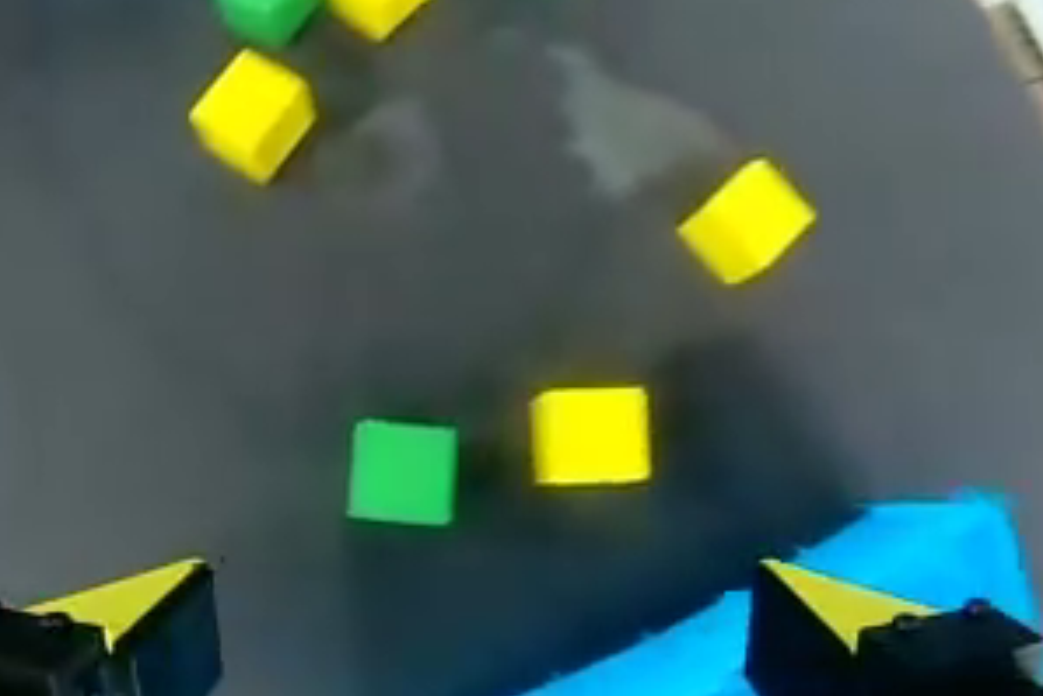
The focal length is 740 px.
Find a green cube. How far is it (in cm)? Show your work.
Pixel: (404, 463)
Opposite edges: (350, 469), (451, 477)
Span in the image = sqrt((451 - 350)**2 + (477 - 469)**2) = 101 px
True span ~ 3.1 cm
Distance from the camera = focal length * true span / span in the image = 740 * 3.1 / 101 = 22.7 cm
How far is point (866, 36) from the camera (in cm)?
30.4
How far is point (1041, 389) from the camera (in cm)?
27.2
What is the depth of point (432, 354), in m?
0.254
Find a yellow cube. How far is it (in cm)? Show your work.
Pixel: (754, 218)
Opposite edges: (717, 190), (779, 257)
Span in the image = sqrt((779 - 717)**2 + (257 - 190)**2) = 91 px
True span ~ 3.2 cm
Distance from the camera = focal length * true span / span in the image = 740 * 3.2 / 91 = 26.0 cm
